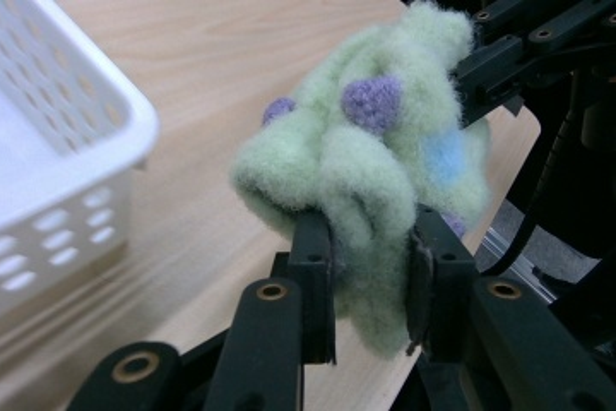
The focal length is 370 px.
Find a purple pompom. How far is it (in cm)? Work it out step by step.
Position in the image: (372, 96)
Endpoints: (342, 96), (397, 107)
Size in the image = √((397 - 342)² + (107 - 96)²) = 56 px
Real size ≈ 1.4 cm
Distance = focal length · real size / size in the image = 370 · 1.4 / 56 = 9.2 cm
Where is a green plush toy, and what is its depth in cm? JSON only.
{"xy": [361, 149], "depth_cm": 8.8}
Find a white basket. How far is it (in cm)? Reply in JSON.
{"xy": [64, 119], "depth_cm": 15.4}
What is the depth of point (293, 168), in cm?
9.2
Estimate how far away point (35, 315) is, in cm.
14.4
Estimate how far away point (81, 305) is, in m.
0.15
